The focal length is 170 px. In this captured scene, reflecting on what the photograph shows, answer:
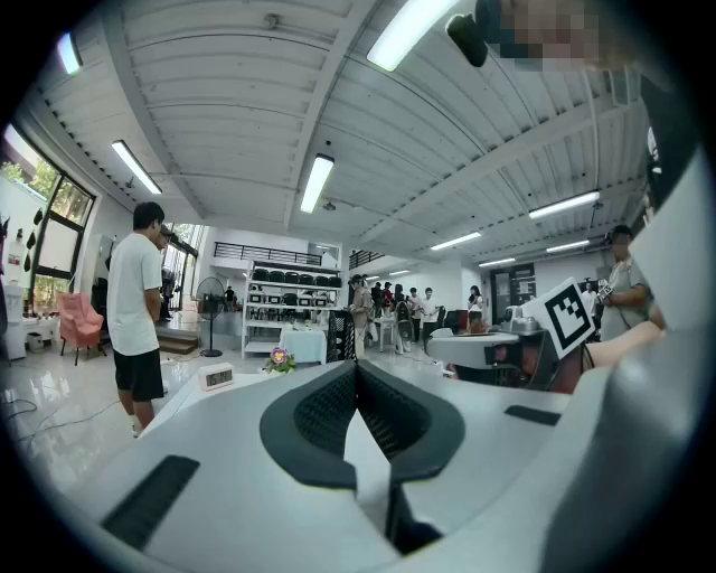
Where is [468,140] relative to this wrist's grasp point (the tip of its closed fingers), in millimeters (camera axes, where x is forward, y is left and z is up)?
(1228, -1254, 1610)

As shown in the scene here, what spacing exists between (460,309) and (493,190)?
3277 millimetres

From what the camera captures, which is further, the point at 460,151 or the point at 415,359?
the point at 415,359

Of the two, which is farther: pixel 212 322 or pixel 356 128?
pixel 212 322

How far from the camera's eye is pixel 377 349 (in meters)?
3.810

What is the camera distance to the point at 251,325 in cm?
271.4

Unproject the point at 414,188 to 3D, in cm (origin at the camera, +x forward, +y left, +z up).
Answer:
(234.2, -92.3, 141.6)

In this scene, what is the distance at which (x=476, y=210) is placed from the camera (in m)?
2.653

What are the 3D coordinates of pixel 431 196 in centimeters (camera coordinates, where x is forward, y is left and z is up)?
(231.2, -117.7, 128.9)

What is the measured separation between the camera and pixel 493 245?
3984mm

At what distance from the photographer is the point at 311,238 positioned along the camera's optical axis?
389.0cm

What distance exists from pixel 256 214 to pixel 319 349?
3.010 m

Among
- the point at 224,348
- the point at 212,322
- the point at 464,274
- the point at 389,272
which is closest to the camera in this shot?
the point at 212,322

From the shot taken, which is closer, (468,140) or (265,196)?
(468,140)

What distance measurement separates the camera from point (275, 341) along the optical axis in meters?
3.403

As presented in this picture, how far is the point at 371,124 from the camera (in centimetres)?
135.9

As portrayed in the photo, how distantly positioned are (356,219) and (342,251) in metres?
0.943

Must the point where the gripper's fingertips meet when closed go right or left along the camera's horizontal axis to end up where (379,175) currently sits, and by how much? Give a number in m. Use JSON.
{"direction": "right", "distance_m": 0.342}

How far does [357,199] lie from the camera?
2.756m

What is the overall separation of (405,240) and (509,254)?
323.7cm

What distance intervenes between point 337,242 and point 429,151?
2.893 metres

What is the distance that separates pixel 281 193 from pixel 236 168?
821mm

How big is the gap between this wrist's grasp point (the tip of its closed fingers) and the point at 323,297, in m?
3.477

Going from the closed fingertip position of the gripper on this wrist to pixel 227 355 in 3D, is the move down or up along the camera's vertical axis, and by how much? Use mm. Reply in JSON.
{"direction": "down", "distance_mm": 1359}

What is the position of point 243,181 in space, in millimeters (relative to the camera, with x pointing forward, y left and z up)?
(2131, 1740, 1535)

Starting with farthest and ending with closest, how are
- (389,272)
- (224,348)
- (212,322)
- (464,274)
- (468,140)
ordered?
(389,272)
(464,274)
(224,348)
(212,322)
(468,140)

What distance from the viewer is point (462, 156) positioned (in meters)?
1.577
